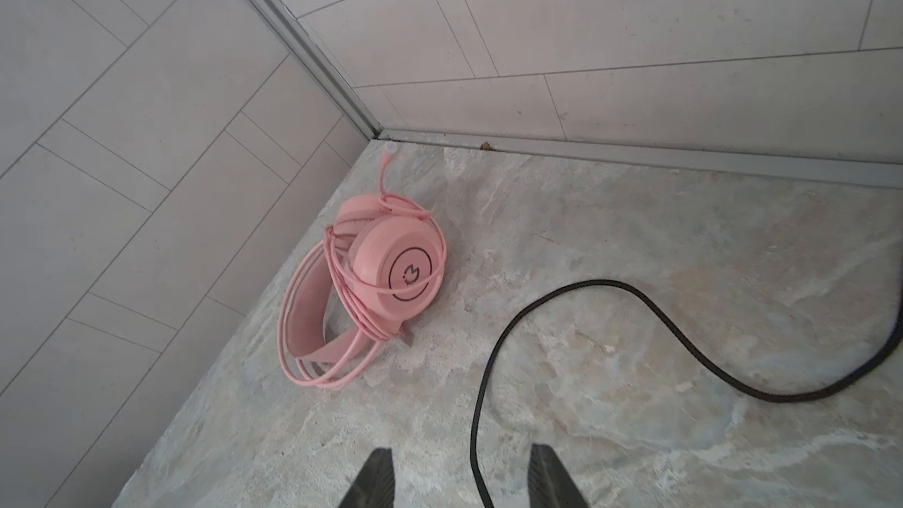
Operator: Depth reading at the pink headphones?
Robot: About 34.4 centimeters.
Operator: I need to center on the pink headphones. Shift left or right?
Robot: Left.
